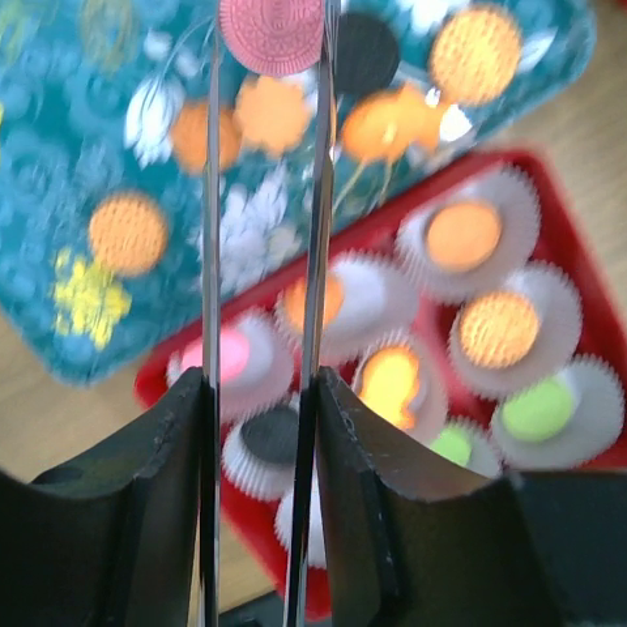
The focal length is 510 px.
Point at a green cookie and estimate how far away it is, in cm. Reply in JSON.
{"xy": [540, 412], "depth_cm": 32.7}
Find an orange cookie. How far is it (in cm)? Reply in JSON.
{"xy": [127, 227], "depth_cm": 30.8}
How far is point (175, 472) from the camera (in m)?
0.092
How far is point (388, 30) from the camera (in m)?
0.269
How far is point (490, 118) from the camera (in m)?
0.288
